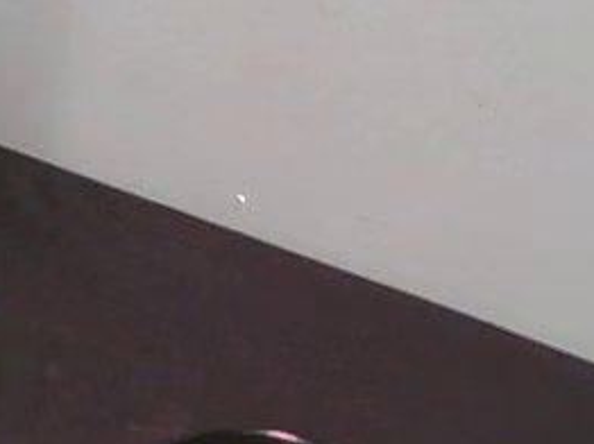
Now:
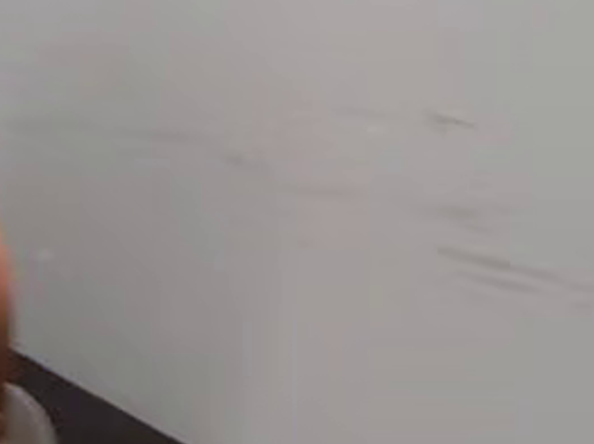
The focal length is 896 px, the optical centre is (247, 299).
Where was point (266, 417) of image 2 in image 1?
[94, 105]
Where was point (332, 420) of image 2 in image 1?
[163, 95]
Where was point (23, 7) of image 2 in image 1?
out of view
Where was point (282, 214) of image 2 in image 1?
out of view
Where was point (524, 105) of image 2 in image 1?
out of view
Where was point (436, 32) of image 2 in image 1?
out of view
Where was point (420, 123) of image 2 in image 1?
out of view
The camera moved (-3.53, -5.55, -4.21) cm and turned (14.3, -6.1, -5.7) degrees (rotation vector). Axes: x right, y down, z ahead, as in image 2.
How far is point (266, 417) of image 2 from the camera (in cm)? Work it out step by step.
In image 1: (94, 105)
Lens distortion: small
Corrected for the turn = (94, 105) rotated by (-14.3, 6.1, 5.7) degrees = (202, 323)
Parallax in y = 323 - 417 = -94 px
Pixels from centre = 323 - 299 = 24 px
Depth = (focal length * move down - pixels from centre * move ahead) / parallax = (896 * (-5.55) - 24 * (-4.21)) / (-94) = (-4972.8 - (-101.04)) / (-94) = -4871.76 / (-94) = 51.8 cm
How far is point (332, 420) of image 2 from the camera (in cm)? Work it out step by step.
In image 1: (163, 95)
Lens distortion: small
Corrected for the turn = (163, 95) rotated by (-14.3, 6.1, 5.7) degrees = (269, 320)
Parallax in y = 320 - 420 = -100 px
Pixels from centre = 320 - 299 = 21 px
Depth = (focal length * move down - pixels from centre * move ahead) / parallax = (896 * (-5.55) - 21 * (-4.21)) / (-100) = (-4972.8 - (-88.41)) / (-100) = -4884.39 / (-100) = 48.8 cm
